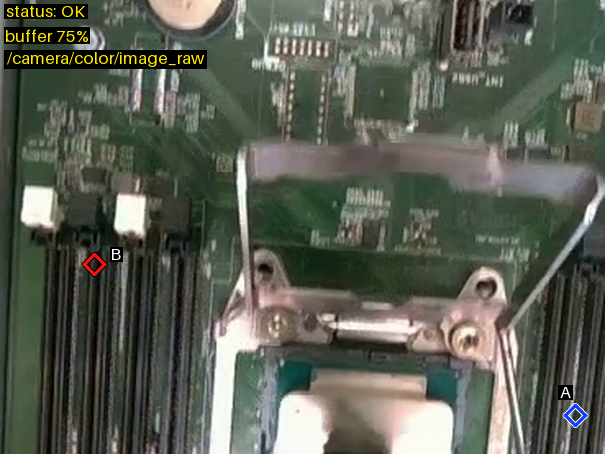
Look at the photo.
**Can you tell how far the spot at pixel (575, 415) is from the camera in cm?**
16.3cm

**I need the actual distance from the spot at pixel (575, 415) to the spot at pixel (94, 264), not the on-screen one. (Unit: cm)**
12.7cm

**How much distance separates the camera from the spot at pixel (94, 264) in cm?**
16.1cm

